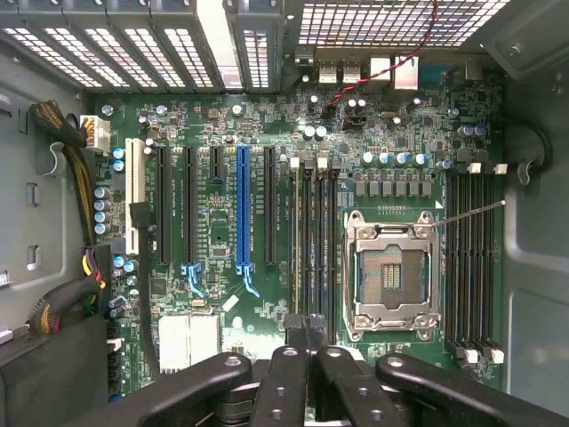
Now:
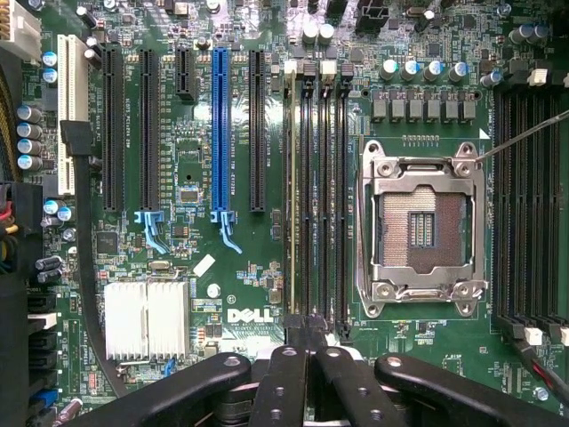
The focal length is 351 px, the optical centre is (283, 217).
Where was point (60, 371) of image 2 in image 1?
[123, 381]
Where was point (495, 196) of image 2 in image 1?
[447, 251]
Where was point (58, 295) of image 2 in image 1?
[122, 325]
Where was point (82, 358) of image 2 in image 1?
[140, 371]
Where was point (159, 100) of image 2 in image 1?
[197, 182]
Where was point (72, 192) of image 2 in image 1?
[136, 252]
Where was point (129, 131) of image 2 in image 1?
[174, 203]
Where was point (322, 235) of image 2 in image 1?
[317, 281]
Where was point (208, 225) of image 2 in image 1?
[233, 274]
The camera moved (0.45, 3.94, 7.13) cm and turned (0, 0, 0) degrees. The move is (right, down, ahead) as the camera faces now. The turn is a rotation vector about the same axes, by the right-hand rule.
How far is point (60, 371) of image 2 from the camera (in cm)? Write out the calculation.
Same point in image 1: (123, 381)
Lens distortion: small
With the camera's turn undone = (123, 381) rotated by (0, 0, 0) degrees = (123, 381)
Shift in x = 123 − 60 = 63 px
Pixels from centre = 123 − 283 = -160 px
Depth = (focal length × move right − pixels from centre × move ahead) / shift = (351 × 0.45 − (-160) × 7.13) / 63 = (157.95 − (-1140.8)) / 63 = 1298.75 / 63 = 20.6 cm
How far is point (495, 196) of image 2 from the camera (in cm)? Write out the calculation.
Same point in image 1: (447, 251)
Lens distortion: small
With the camera's turn undone = (447, 251) rotated by (0, 0, 0) degrees = (447, 251)
Shift in y = 251 − 196 = 55 px
Pixels from centre = 251 − 217 = 34 px
Depth = (focal length × move down − pixels from centre × move ahead) / shift = (351 × 3.94 − 34 × 7.13) / 55 = (1382.94 − 242.42) / 55 = 1140.52 / 55 = 20.7 cm
